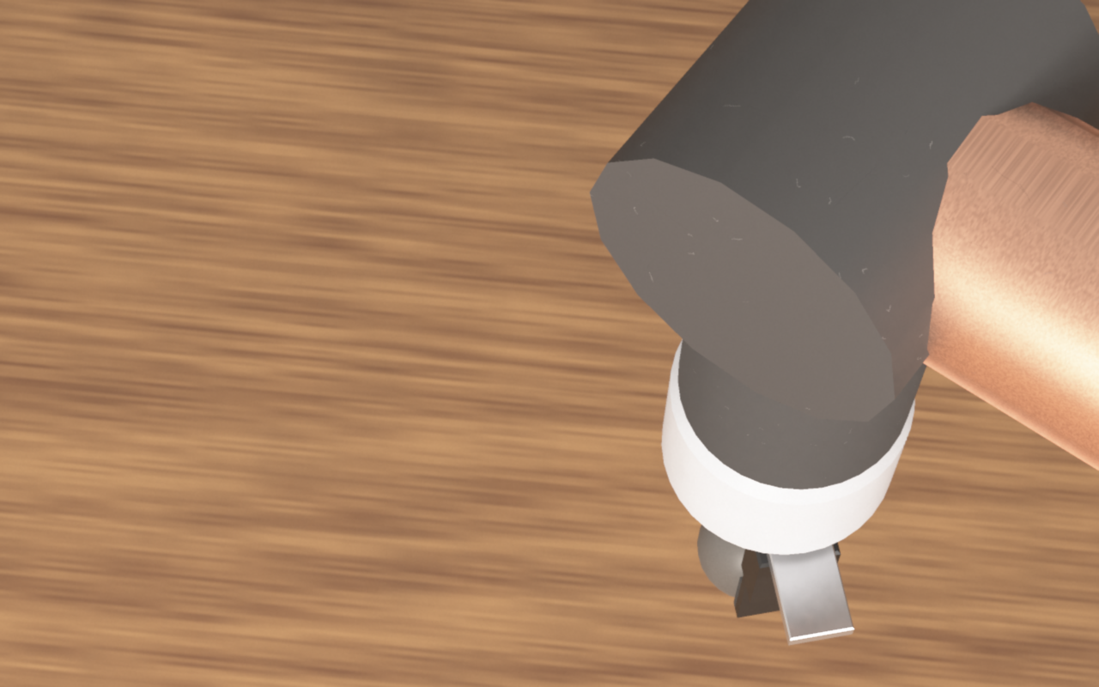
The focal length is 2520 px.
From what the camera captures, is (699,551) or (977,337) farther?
(699,551)

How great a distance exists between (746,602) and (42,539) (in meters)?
0.327

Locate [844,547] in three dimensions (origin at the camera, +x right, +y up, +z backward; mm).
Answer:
(124, -86, -1057)

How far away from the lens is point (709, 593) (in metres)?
1.047

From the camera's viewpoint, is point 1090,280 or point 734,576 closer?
point 1090,280

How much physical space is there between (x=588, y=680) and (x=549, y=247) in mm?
201

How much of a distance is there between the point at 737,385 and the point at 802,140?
131mm

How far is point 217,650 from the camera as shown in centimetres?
103.3

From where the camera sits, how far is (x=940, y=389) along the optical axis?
1089mm

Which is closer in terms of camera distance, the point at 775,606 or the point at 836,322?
the point at 836,322

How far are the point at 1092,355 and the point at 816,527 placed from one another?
0.209 meters

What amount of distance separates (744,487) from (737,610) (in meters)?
0.135

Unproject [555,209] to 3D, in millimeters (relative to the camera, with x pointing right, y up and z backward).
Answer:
(3, 60, -1125)

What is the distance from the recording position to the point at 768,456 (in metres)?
0.749

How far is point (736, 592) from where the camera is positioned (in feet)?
2.935

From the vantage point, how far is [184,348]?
109.3 cm

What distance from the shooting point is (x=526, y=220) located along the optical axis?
112.2cm

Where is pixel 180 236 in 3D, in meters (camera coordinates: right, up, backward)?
(-0.164, 0.047, -1.116)

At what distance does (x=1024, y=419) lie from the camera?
628 mm

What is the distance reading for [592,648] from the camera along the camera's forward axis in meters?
1.036

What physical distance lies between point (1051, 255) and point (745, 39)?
9.5 cm
